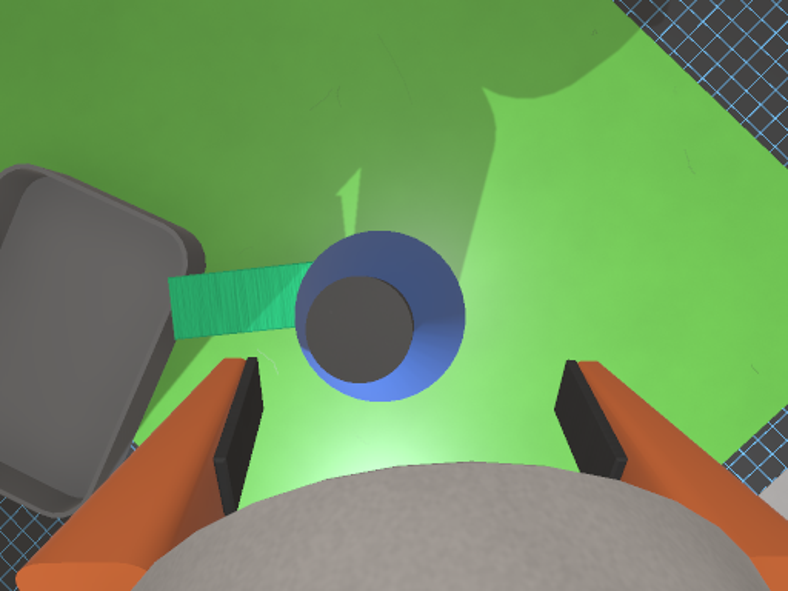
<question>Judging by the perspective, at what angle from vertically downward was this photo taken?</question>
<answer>4°</answer>
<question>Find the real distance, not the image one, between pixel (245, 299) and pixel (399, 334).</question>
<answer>16.1 centimetres</answer>
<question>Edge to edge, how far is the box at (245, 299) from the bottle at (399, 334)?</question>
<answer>0.5 centimetres</answer>
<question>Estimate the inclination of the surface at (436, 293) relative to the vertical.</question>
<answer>28°</answer>
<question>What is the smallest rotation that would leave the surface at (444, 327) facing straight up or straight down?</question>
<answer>62°</answer>
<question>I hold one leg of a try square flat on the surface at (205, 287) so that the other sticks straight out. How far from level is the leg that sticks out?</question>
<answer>90°</answer>
